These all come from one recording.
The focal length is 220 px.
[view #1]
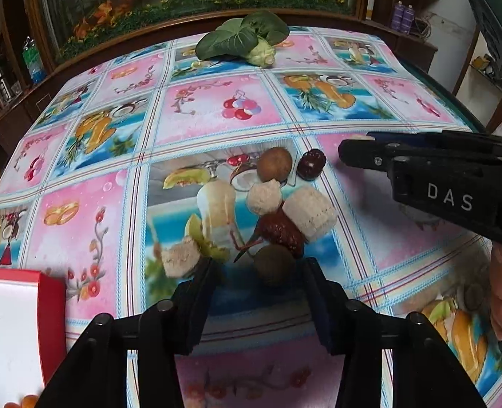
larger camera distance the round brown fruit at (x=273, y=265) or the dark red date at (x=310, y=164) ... dark red date
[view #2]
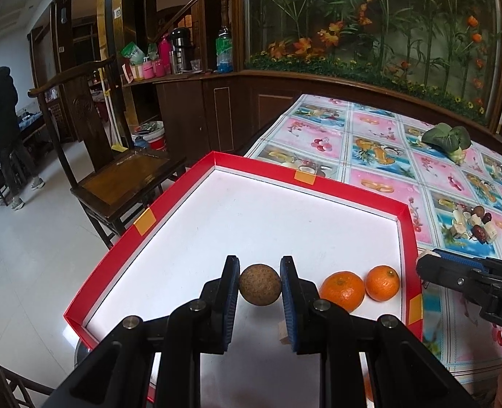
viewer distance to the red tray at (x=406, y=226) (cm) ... 20.5
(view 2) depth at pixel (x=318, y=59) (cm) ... 108.0
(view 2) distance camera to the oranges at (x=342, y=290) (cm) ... 14.1
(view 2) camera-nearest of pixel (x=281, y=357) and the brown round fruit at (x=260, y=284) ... brown round fruit at (x=260, y=284)
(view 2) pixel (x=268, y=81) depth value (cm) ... 121.6
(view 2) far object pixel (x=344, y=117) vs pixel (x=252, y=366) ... pixel (x=344, y=117)
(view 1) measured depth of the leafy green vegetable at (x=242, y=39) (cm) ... 25.0
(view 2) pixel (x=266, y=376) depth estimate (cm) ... 12.0
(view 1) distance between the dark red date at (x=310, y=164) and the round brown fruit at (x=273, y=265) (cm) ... 7.6
